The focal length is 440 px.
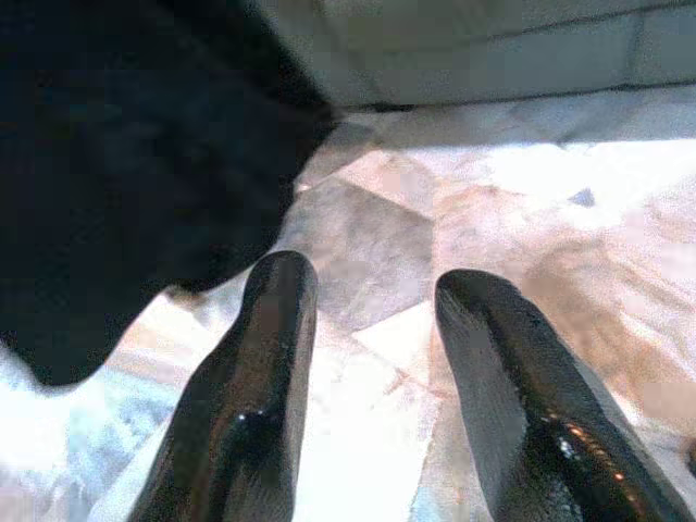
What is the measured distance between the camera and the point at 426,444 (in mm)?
747

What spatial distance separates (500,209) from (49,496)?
120.3cm

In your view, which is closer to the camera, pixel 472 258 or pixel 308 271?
pixel 308 271

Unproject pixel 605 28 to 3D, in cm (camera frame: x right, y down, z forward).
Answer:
(47.3, -43.0, 81.3)

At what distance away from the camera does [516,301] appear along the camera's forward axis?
7.9cm

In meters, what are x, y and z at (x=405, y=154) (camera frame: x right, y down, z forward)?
(0.136, -0.262, 1.095)

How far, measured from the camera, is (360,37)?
35.78 inches

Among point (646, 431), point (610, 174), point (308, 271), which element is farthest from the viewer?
point (610, 174)

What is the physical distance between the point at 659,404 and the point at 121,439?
1.076 m

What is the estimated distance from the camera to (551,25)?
0.816 meters

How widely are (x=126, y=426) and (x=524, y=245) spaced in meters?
0.973

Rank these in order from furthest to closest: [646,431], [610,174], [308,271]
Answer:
[610,174], [646,431], [308,271]

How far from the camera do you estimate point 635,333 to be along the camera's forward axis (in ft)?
2.427

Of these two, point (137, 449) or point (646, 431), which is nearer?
point (646, 431)

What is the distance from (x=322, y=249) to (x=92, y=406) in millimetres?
702

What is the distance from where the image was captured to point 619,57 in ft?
2.803

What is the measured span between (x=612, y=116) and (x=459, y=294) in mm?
1048

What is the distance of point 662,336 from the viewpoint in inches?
28.74

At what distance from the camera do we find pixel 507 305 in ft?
0.252

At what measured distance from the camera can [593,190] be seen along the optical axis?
88.3 cm

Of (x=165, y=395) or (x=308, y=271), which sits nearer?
(x=308, y=271)

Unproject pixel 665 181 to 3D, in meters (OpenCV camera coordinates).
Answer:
(0.605, -0.153, 0.841)

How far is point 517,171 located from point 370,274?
1.281 ft
